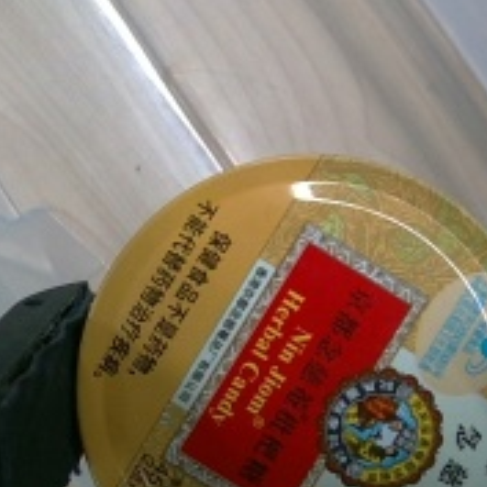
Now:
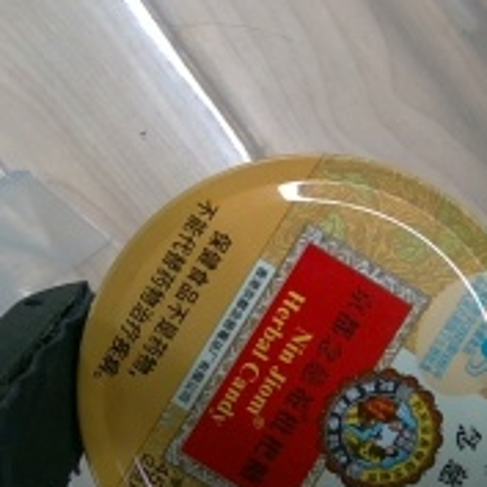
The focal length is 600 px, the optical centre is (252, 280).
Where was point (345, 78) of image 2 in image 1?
[323, 124]
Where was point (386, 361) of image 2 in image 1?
moved
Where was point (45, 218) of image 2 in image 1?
[44, 243]
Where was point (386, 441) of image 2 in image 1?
moved
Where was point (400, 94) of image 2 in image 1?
[372, 140]
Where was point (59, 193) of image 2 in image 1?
[58, 220]
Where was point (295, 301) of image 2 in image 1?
moved
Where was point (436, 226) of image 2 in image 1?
moved
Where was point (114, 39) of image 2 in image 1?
[113, 81]
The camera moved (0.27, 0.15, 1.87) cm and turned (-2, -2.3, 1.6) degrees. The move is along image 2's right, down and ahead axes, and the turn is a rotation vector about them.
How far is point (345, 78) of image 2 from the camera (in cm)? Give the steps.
In image 1: (323, 124)
Lens distortion: small
Without the rotation = (323, 124) rotated by (2, 2.3, -1.6) degrees = (344, 98)
Shift in y = 98 − 78 = 20 px
Pixels from centre = 98 − 280 = -182 px
Depth = (focal length × move down − pixels from centre × move ahead) / shift = (600 × 0.15 − (-182) × 1.87) / 20 = (90 − (-340.34)) / 20 = 430.34 / 20 = 21.5 cm
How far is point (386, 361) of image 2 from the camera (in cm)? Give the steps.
In image 1: it moved, so can't triangulate
Estimated depth ≈ 8.1 cm
